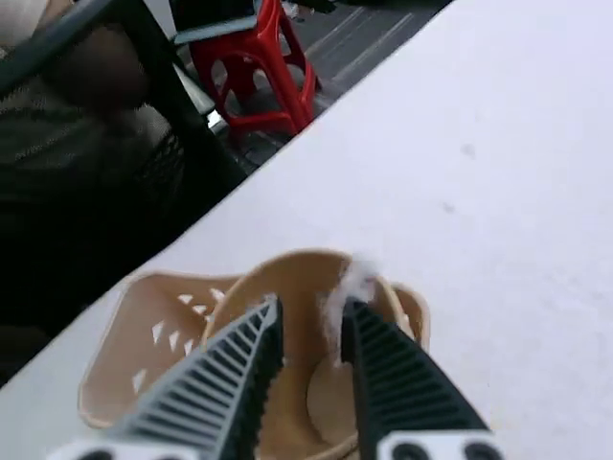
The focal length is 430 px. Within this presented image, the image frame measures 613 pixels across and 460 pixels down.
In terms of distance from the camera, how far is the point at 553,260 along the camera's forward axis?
1.055 feet

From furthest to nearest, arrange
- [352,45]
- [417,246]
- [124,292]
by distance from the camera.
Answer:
1. [352,45]
2. [417,246]
3. [124,292]

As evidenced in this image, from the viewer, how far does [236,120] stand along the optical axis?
137.5cm

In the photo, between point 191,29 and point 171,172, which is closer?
point 171,172

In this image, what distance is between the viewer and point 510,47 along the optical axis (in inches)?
17.76

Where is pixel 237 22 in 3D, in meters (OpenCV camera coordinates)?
(-0.187, -0.562, 1.170)

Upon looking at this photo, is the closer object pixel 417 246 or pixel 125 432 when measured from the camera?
pixel 125 432

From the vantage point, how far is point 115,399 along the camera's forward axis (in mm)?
209

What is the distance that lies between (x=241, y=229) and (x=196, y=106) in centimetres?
37.6

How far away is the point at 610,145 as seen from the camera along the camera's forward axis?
1.174ft

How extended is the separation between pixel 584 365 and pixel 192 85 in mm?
693

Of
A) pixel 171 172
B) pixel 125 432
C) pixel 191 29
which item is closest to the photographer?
pixel 125 432

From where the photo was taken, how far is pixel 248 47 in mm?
1200

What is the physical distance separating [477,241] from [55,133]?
1.580 ft

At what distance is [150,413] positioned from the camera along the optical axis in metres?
0.086

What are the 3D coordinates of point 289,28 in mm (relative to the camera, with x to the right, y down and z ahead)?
(-56, -669, 1432)

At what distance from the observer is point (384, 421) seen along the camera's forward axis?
86mm

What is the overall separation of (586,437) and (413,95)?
1.100 feet

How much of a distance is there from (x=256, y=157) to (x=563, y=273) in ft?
3.883

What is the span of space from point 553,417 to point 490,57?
1.145ft

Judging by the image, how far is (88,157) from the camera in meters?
0.566

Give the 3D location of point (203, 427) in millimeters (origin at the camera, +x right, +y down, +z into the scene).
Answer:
(-20, 38, 83)
